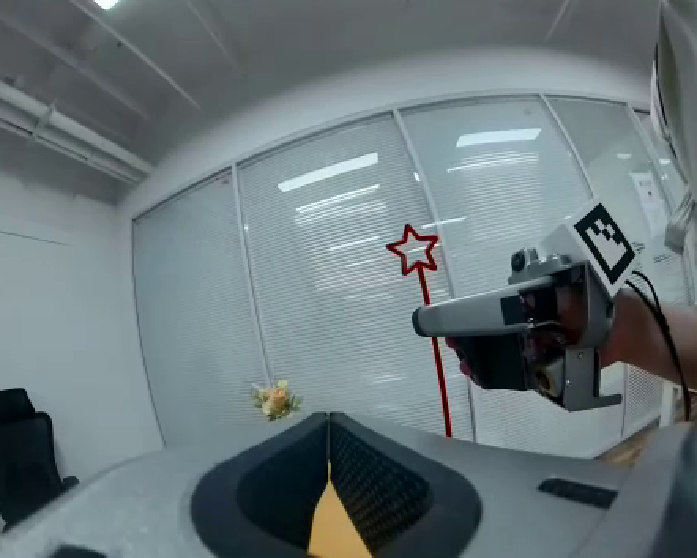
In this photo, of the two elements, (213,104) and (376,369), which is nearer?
(376,369)

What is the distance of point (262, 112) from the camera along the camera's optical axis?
1429 millimetres

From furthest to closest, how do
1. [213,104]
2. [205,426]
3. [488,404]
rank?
[213,104] → [205,426] → [488,404]

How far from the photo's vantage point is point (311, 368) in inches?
48.26

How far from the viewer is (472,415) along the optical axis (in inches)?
42.64

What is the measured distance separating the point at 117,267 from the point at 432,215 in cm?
238.4

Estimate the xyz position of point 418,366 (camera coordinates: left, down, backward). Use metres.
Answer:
(-0.365, 0.443, -1.153)

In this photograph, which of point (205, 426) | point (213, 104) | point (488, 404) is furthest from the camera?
point (213, 104)

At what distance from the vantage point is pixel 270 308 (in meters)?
1.292

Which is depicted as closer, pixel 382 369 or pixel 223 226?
pixel 382 369

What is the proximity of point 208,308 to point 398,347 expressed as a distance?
1163 millimetres

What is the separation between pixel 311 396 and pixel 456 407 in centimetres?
78.6

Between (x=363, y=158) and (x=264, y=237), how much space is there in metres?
0.736

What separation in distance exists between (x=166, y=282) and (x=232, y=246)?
619mm

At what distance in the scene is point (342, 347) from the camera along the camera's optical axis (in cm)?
121.6

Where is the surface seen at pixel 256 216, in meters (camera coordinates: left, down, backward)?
(0.553, -0.386, -1.363)

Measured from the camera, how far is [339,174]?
1317 mm

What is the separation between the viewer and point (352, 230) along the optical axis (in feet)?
4.174

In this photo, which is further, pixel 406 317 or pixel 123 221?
pixel 123 221

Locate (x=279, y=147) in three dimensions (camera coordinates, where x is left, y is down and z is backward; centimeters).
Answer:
(42.0, -84.7, -138.4)

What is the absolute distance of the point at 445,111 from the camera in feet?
4.153

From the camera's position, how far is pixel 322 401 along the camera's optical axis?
1198 mm

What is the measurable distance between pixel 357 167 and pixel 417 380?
1.204 m
